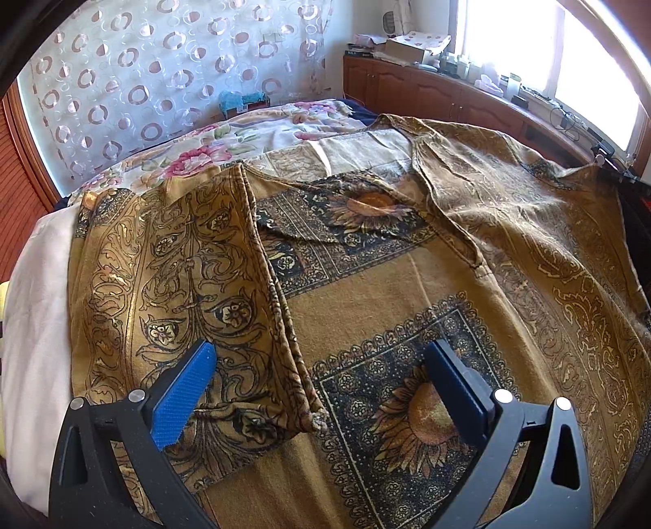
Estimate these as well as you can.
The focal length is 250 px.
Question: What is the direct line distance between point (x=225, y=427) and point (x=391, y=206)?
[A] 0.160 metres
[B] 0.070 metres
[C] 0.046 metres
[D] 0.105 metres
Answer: [A]

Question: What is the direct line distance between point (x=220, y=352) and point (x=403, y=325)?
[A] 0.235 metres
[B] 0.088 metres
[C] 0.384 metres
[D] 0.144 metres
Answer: [B]

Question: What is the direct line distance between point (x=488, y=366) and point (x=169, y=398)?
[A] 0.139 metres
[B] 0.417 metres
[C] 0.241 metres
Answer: [A]

